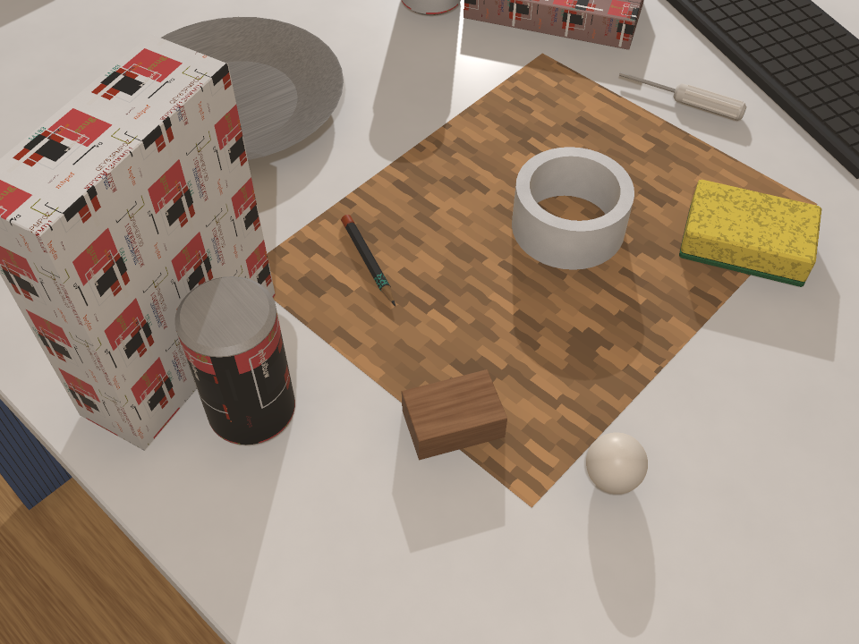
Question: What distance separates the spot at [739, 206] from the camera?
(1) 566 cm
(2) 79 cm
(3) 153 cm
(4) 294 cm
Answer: 2

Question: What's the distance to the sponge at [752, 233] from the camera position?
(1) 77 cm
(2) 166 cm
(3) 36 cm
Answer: 1

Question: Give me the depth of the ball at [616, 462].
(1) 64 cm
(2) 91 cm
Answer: 1

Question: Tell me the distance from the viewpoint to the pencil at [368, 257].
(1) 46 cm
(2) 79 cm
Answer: 2

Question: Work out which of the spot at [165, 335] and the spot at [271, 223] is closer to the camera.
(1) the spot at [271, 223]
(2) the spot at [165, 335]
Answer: 2

